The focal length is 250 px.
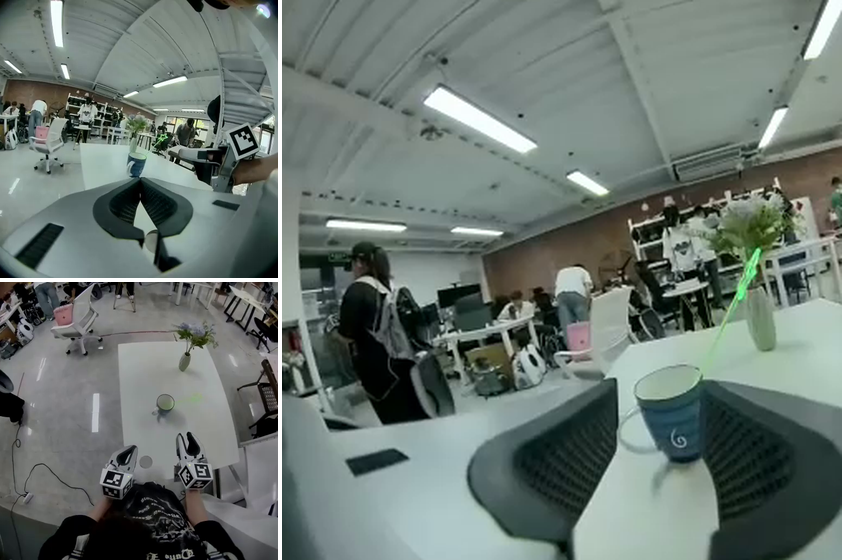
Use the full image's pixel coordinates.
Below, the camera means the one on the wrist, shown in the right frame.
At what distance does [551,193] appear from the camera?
5.759 m

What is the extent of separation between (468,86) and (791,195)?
6.232m

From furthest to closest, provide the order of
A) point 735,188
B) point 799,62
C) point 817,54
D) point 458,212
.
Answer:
point 458,212, point 735,188, point 799,62, point 817,54

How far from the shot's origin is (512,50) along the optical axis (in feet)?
6.622

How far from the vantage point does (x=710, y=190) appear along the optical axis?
474.6 cm

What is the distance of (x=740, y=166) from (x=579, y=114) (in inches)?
152.28

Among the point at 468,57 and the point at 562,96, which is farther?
the point at 562,96

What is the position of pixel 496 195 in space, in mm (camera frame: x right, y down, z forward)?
(-1479, -1802, 5521)

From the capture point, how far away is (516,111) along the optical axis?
3010 millimetres

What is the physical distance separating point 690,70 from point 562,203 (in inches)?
165.97

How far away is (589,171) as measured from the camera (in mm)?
5149

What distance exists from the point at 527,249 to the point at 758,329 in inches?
252.38

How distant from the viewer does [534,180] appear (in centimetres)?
502.3

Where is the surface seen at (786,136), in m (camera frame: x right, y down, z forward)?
(4.806, -3.259, 3.571)

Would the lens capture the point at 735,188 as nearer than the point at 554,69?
No

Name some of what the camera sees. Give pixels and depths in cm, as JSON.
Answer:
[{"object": "distant cup", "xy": [675, 423], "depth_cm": 26.5}]

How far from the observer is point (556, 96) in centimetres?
280.2

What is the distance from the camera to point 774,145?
3820 mm
